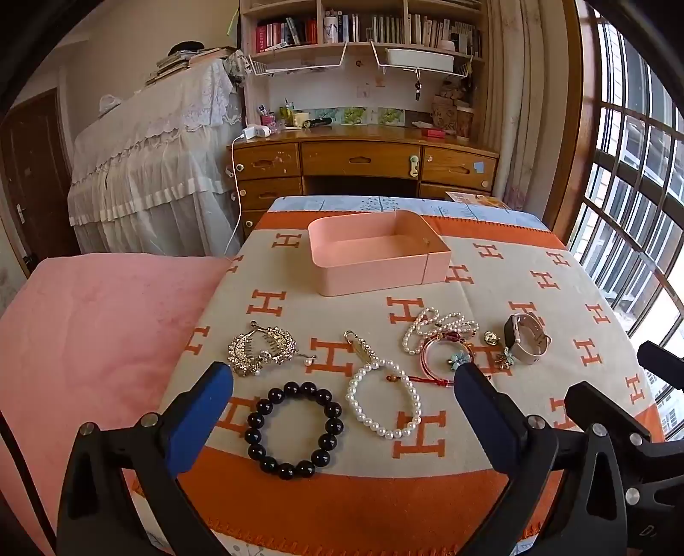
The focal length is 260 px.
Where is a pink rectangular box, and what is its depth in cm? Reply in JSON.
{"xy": [367, 252], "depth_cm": 39.9}
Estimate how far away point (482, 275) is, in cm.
35.1
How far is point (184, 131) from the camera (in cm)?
90.8
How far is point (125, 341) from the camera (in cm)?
43.1
